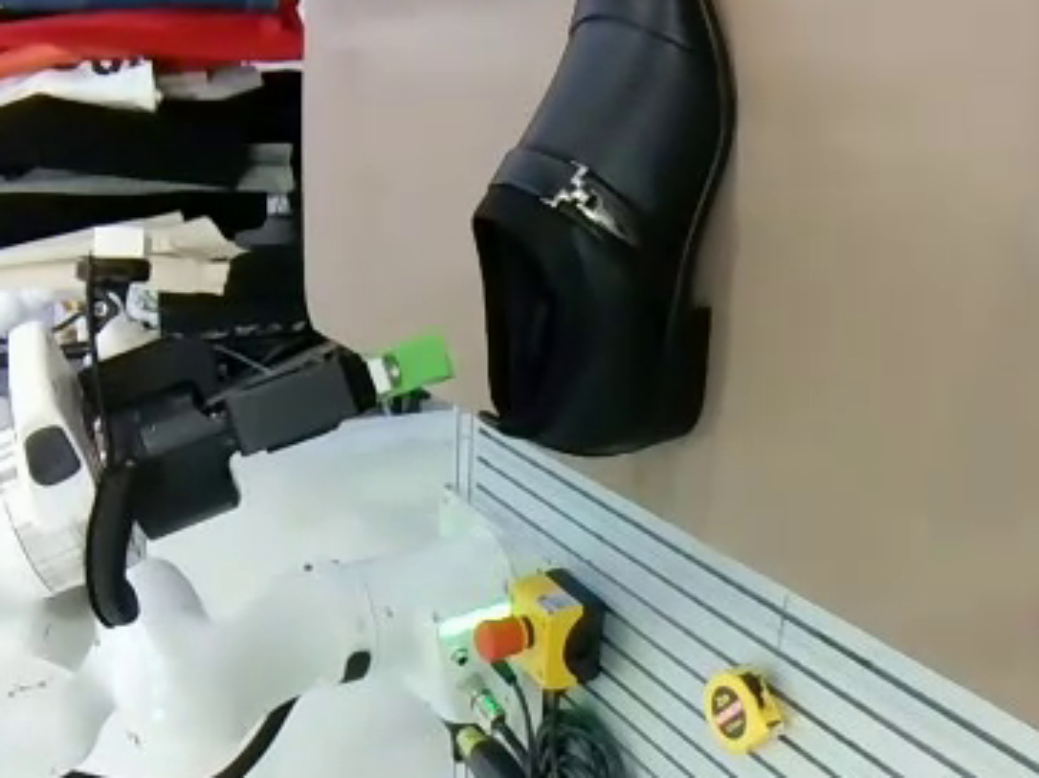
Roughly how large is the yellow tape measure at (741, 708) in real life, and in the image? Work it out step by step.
Physical size: about 6.2 cm
Opposite edges: (716, 673), (766, 743)
Size in the image = sqrt((766 - 716)^2 + (743 - 673)^2) = 86 px
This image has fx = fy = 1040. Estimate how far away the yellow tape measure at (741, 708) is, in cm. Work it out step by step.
Depth = focal length * physical size / size in the image = 1040 * 6.2 / 86 = 75.0 cm
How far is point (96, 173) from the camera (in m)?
1.57
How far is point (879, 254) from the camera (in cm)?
40.3
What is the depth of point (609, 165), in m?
0.45
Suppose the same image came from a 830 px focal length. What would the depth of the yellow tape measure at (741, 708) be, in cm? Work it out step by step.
Depth = focal length * physical size / size in the image = 830 * 6.2 / 86 = 59.8 cm
